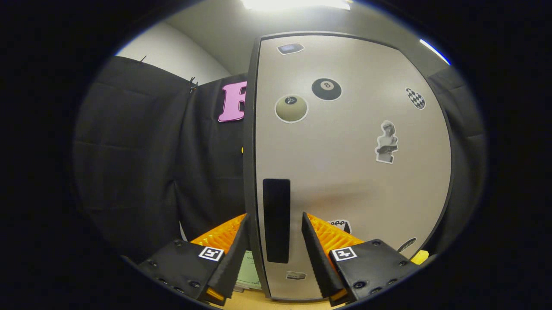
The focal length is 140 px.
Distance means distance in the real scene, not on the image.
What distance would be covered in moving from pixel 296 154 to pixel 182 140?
33.72 inches

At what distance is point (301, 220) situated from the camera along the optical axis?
0.154 m

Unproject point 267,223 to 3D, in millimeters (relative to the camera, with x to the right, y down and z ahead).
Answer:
(-12, 94, 159)

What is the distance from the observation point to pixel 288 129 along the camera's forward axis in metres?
0.168

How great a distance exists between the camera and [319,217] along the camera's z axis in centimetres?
15.1

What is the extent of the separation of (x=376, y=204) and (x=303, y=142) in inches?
5.35

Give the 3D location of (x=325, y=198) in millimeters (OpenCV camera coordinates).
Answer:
(58, 54, 152)

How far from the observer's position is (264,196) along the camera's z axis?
16.4 centimetres

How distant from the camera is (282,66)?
7.01 inches

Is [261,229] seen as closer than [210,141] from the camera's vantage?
Yes

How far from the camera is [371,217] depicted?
0.447 feet

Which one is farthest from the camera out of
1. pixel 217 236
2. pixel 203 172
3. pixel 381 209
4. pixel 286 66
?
pixel 203 172

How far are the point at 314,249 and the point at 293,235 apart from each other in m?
0.086

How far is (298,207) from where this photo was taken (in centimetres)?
15.7

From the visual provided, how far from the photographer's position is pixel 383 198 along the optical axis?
0.135m

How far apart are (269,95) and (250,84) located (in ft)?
0.141

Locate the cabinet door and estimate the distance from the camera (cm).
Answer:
(344,172), 15.0 cm
